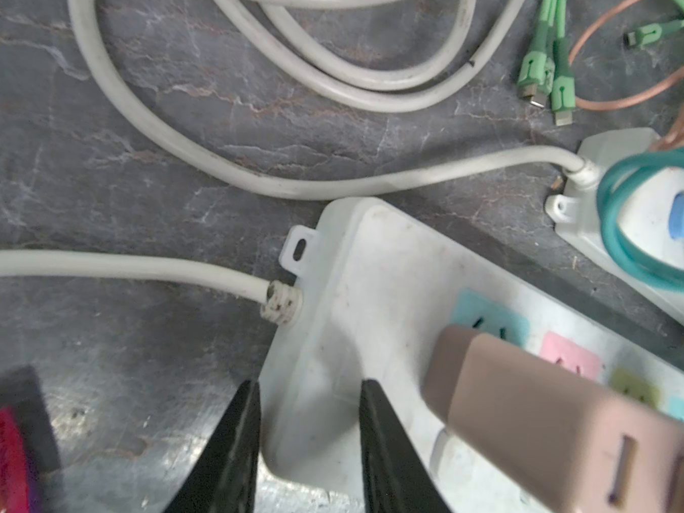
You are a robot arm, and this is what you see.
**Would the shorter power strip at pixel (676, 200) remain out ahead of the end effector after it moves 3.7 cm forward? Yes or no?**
Yes

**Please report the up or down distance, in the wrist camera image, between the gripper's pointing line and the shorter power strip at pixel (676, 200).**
I'd say 2.2 cm up.

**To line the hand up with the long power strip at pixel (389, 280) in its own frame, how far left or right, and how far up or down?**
The sideways and vertical offset from the gripper's axis to the long power strip at pixel (389, 280) is 2.5 cm right and 2.5 cm up.

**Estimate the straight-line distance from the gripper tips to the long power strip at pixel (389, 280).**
About 4.0 cm from the long power strip at pixel (389, 280).

